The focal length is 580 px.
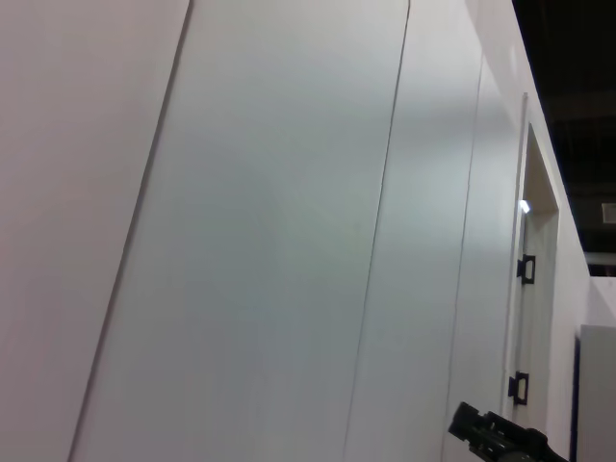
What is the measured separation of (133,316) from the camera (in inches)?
16.91

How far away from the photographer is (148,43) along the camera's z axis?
423 mm

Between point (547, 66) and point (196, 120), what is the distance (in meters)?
3.97

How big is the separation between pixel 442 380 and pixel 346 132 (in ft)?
1.78

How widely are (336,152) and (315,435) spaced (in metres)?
0.32

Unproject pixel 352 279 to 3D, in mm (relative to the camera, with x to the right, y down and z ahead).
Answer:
(63, 56, 716)

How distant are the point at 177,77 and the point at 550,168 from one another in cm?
160.4

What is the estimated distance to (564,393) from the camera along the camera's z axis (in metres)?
2.06

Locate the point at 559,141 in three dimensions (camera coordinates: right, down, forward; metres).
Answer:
(2.062, -0.733, 4.731)

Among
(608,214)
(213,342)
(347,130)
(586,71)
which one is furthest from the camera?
(608,214)

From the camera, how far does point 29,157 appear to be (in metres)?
0.35

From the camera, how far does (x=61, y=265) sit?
375mm

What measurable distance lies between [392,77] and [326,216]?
0.26 m

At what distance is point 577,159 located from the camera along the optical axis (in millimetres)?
4966

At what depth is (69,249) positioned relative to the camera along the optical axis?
378 millimetres

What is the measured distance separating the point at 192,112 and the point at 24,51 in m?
0.14

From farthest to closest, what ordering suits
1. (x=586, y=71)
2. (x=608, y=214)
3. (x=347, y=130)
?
1. (x=608, y=214)
2. (x=586, y=71)
3. (x=347, y=130)

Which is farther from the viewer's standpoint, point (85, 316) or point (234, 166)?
point (234, 166)

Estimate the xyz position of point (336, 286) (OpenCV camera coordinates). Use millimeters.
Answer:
(40, 61, 680)

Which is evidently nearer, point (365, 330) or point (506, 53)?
point (365, 330)

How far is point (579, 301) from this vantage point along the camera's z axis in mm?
2344

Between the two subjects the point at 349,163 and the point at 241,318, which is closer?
the point at 241,318

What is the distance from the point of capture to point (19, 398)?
36.4cm
